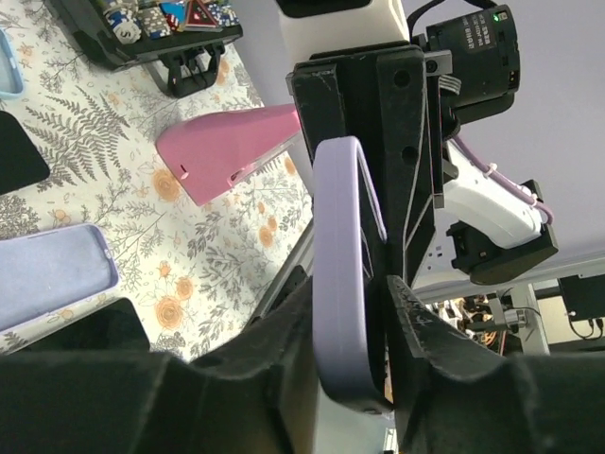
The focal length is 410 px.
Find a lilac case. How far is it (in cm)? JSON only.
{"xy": [337, 276], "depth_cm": 9.6}
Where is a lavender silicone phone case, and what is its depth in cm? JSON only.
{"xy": [26, 274], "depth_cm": 36.7}
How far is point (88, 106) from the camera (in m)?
0.472
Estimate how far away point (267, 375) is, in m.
0.061
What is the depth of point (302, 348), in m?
0.088
